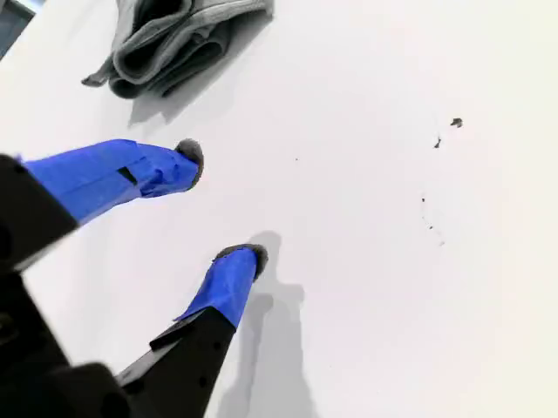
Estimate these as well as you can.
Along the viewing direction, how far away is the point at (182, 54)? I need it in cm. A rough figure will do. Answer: about 23 cm
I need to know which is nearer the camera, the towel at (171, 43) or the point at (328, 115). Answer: the point at (328, 115)
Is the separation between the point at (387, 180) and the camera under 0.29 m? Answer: yep
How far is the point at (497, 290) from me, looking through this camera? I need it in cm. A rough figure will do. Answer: about 11 cm
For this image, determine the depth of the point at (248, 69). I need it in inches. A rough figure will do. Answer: about 8 in
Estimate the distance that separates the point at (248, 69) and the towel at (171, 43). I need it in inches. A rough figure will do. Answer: about 2 in
